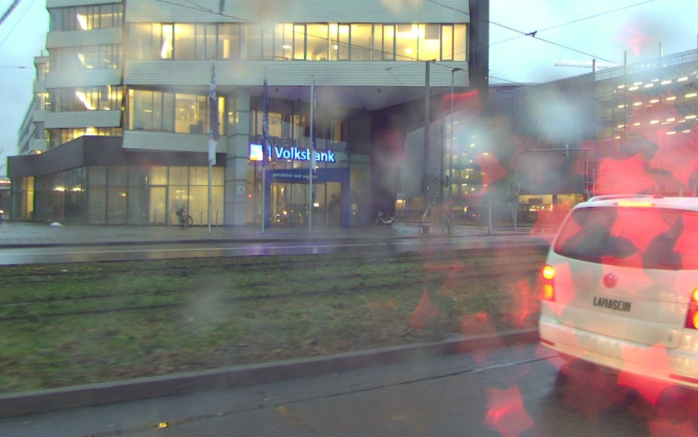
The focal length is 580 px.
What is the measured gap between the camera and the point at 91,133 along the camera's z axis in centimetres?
3713

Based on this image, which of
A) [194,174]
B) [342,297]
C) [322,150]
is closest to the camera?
[342,297]

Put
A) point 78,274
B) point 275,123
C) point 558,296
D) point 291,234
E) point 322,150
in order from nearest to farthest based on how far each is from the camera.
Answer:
point 558,296
point 78,274
point 291,234
point 322,150
point 275,123

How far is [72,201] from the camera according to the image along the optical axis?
3948 centimetres

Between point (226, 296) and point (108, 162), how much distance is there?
3265 centimetres

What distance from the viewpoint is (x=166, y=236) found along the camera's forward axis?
19.8 meters

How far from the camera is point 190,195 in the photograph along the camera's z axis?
37.7m

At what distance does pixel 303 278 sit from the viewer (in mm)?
10343

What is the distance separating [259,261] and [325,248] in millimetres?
3807

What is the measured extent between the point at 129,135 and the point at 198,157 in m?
4.50

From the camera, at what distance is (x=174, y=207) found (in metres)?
33.8

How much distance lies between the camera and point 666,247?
4.36 meters

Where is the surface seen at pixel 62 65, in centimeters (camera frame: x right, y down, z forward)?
(-2922, -1492, 5781)

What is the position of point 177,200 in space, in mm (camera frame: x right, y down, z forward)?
(-11328, -1149, 37848)

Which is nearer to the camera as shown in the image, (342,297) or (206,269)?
(342,297)

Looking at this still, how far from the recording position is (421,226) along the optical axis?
30941 millimetres

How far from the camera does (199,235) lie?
20.5m

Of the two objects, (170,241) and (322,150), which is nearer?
(170,241)

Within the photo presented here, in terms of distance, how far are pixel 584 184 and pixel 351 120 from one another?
61.9ft

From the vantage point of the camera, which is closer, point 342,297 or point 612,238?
point 612,238

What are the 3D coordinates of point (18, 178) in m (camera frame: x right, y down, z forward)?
(-30.80, -3.64, 53.10)

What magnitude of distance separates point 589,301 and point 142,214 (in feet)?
120

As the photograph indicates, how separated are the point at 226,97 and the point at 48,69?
26861 millimetres
